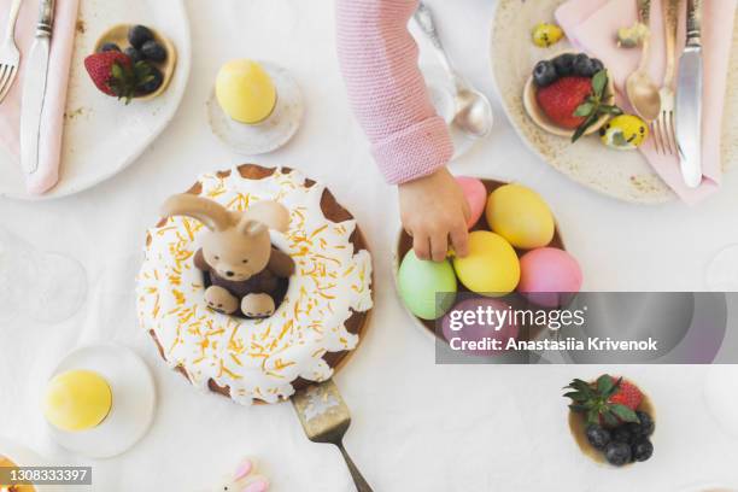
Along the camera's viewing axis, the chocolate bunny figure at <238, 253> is 451 mm out.
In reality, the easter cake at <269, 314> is 172 mm wide.
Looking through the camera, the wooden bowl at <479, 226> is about 565 mm away.
